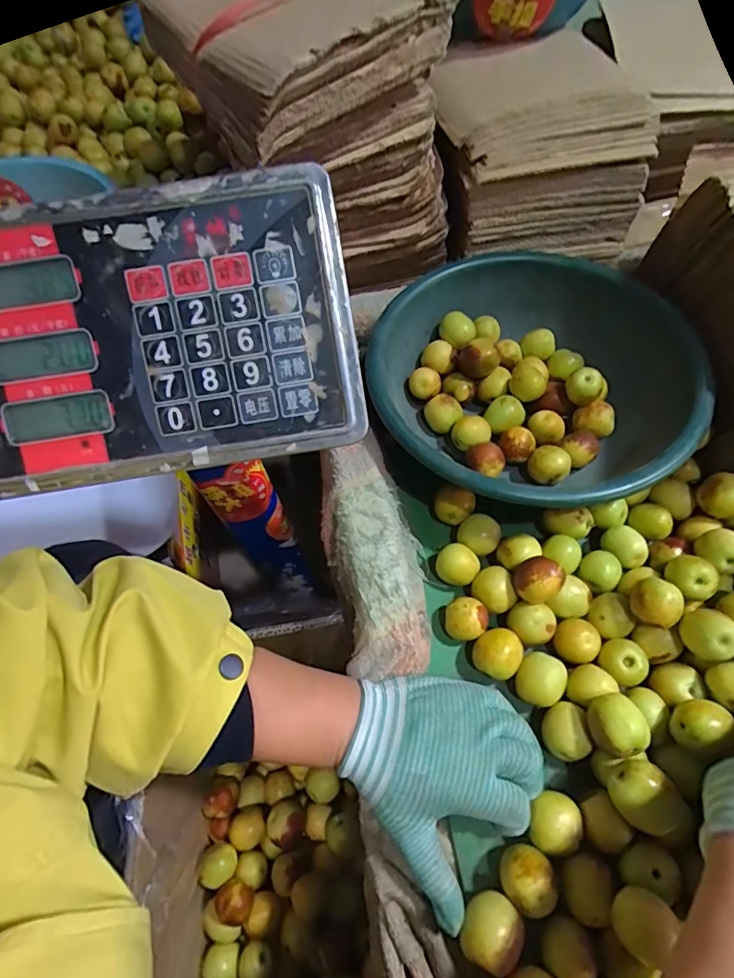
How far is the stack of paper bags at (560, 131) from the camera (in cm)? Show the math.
Edges: (566, 28), (568, 255)
Physical span ≈ 22.9 cm
Span in pixels = √((568 − 566)² + (255 − 28)²) = 227 px
Focal length ≈ 490 px
Distance = focal length × physical span ÷ span in pixels = 490 × 22.9 ÷ 227 = 49.4 cm
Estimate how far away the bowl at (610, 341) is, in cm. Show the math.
Edges: (366, 381), (714, 381)
Physical span ≈ 31.7 cm
Span in pixels = 714 − 366 = 348 px
Distance = focal length × physical span ÷ span in pixels = 490 × 31.7 ÷ 348 = 44.6 cm
